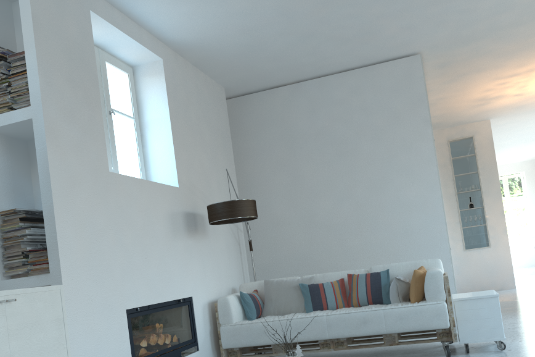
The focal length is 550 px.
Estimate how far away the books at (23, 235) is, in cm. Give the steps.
Edges: (1, 236), (45, 235)
Physical size: about 29.3 cm
Apparent size = sqrt((45 - 1)^2 + (236 - 235)^2) = 44 px
Depth = focal length * physical size / apparent size = 550 * 29.3 / 44 = 366.2 cm
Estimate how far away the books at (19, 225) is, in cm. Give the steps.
Edges: (0, 226), (44, 224)
Physical size: about 29.2 cm
Apparent size = sqrt((44 - 0)^2 + (226 - 224)^2) = 44 px
Depth = focal length * physical size / apparent size = 550 * 29.2 / 44 = 365.0 cm
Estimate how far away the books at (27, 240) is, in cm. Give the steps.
Edges: (4, 241), (46, 241)
Physical size: about 27.8 cm
Apparent size = 46 - 4 = 42 px
Depth = focal length * physical size / apparent size = 550 * 27.8 / 42 = 364.0 cm
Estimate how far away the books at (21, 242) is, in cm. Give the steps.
Edges: (2, 243), (46, 241)
Physical size: about 29.2 cm
Apparent size = sqrt((46 - 2)^2 + (243 - 241)^2) = 44 px
Depth = focal length * physical size / apparent size = 550 * 29.2 / 44 = 365.0 cm
